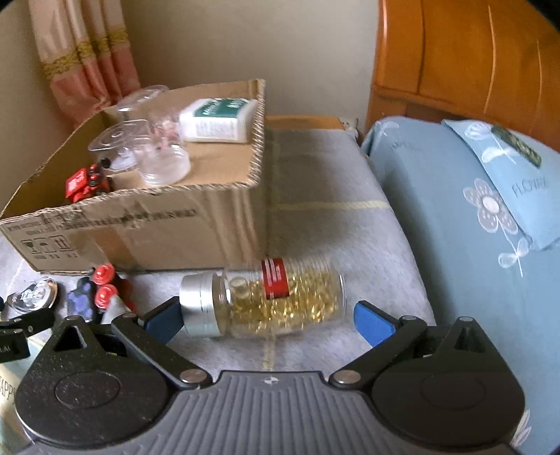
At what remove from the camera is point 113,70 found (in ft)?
1.596

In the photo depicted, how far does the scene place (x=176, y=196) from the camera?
13.4 cm

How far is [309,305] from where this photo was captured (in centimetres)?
12.3

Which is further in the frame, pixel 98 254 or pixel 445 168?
pixel 445 168

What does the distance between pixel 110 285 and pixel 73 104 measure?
66.1cm

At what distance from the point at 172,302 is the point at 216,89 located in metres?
0.299

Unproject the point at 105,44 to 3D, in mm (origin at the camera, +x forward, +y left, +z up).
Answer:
(422, 423, 502)

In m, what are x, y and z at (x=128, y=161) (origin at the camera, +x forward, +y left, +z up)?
(0.264, 0.166, 0.093)

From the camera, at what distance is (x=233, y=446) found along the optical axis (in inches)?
1.40

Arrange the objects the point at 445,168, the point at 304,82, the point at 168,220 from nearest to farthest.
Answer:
1. the point at 168,220
2. the point at 445,168
3. the point at 304,82

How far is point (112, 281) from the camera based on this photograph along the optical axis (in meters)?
0.161

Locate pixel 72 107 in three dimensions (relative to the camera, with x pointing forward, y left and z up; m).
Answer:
(0.489, 0.540, 0.362)

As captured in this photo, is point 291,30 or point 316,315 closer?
point 316,315

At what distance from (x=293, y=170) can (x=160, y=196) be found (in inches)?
6.74

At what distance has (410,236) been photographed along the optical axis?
15.77 inches

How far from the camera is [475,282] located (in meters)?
0.288

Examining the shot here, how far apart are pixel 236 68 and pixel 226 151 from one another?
638 millimetres

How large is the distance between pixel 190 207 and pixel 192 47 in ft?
2.688

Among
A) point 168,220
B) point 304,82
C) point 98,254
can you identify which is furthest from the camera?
point 304,82

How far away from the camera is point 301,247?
206mm

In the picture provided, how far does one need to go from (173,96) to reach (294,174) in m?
0.206

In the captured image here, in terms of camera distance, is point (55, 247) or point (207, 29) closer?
point (55, 247)

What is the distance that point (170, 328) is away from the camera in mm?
106
